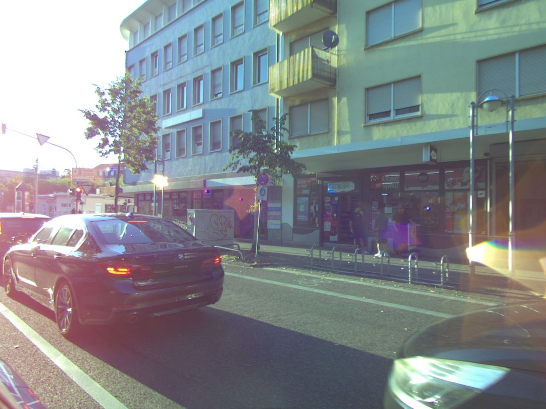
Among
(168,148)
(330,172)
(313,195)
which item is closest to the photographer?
(330,172)

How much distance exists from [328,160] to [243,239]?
6724mm

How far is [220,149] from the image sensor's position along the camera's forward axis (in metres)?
19.9

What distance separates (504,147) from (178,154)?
60.4 feet

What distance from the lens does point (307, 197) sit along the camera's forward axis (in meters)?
15.6

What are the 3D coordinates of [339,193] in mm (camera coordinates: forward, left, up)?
(14386, -2825, 435)

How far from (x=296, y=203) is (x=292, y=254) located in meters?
3.73

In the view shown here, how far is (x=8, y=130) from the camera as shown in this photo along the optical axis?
63.3 feet

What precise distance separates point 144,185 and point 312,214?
590 inches

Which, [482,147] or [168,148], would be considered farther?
[168,148]

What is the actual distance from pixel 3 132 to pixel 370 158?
64.3 ft

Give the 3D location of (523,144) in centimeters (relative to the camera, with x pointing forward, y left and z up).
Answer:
(990, -733, 172)

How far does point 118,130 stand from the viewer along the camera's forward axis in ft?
58.2

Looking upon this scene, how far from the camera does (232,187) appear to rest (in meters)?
17.6

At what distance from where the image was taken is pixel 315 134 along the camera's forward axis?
50.0 feet

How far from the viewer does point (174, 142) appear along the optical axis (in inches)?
903

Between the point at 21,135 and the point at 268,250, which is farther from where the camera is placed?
the point at 21,135

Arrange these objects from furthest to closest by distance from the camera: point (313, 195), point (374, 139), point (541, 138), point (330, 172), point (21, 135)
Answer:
point (21, 135) > point (313, 195) > point (330, 172) > point (374, 139) > point (541, 138)

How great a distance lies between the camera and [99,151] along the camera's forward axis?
17.5 meters

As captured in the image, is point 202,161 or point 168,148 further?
point 168,148

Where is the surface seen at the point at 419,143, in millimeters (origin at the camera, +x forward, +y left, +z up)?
(10843, -4694, 1902)

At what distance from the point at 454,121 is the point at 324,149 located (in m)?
4.47

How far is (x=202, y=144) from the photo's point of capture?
20753 millimetres
